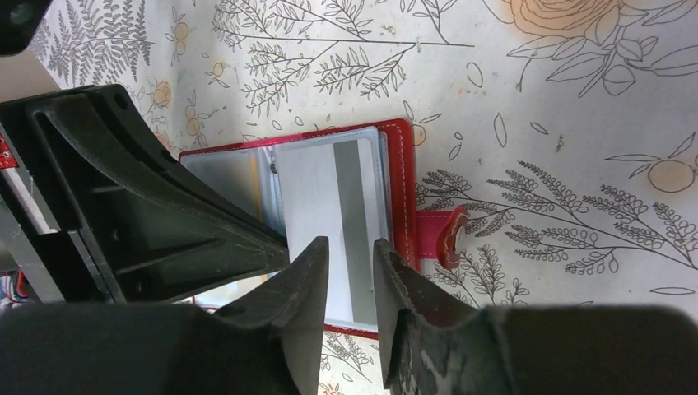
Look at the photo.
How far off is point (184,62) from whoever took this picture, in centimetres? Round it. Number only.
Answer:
23
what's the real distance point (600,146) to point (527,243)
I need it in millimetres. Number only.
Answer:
43
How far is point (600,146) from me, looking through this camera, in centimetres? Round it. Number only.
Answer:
12
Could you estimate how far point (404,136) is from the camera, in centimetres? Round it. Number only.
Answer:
16
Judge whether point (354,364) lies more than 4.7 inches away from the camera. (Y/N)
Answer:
Y.
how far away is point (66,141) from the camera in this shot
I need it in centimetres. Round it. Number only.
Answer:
14
